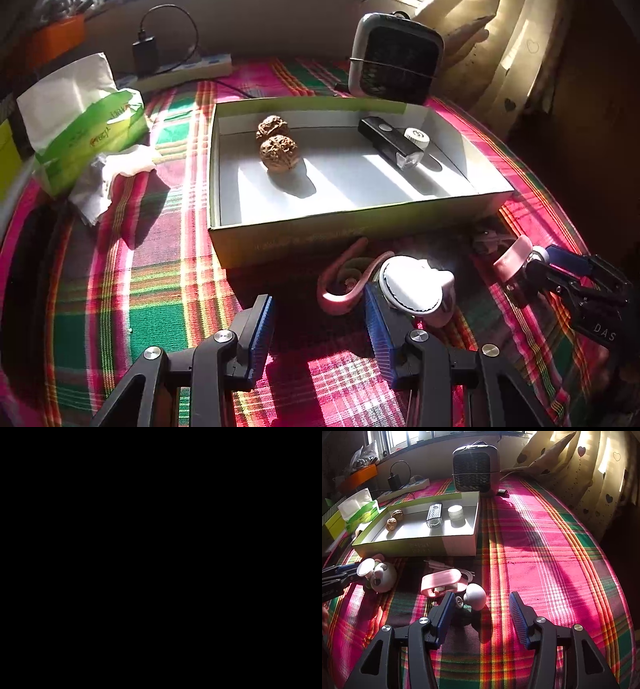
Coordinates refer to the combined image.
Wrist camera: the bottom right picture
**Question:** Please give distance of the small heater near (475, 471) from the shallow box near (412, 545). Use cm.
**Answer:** roughly 21 cm

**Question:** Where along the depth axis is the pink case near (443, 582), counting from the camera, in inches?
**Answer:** roughly 5 in

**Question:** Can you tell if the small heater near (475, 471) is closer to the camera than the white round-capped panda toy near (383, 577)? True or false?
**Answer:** false

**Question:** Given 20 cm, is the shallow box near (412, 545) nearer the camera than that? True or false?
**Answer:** true

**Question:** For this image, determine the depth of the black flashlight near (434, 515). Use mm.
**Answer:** roughly 207 mm

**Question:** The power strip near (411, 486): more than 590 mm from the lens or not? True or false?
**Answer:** false

